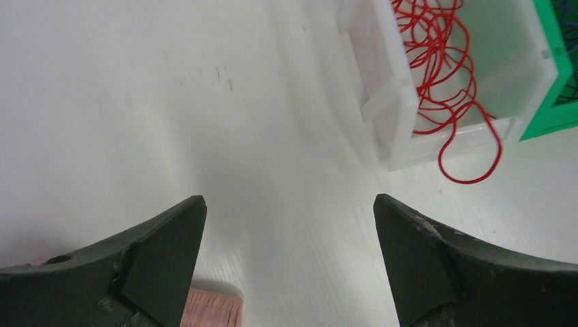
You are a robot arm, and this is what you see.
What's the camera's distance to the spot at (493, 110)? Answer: 25.3cm.
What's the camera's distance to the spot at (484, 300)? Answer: 6.4cm.
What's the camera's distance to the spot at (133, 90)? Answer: 26.1cm.
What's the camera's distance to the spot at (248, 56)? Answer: 27.6cm.
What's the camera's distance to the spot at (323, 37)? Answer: 28.6cm.
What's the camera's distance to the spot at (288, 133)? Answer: 26.8cm.
